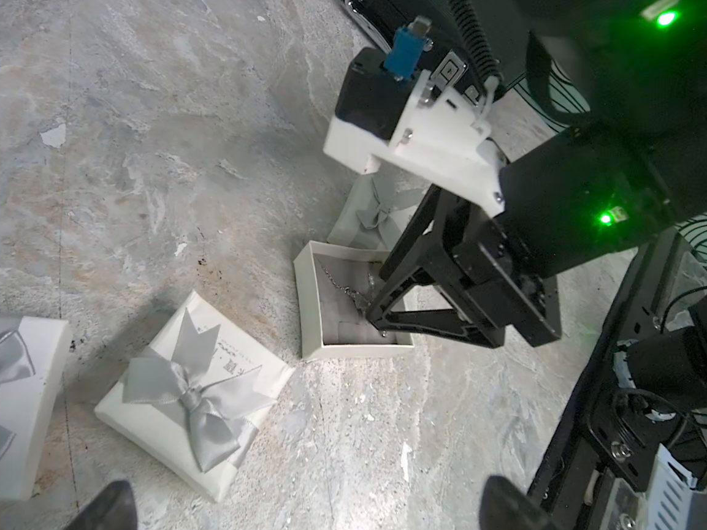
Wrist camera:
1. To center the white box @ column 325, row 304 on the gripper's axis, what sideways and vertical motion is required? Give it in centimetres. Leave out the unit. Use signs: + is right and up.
[1.3, -7.8]
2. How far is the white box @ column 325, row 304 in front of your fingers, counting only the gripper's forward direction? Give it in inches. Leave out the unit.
7.6
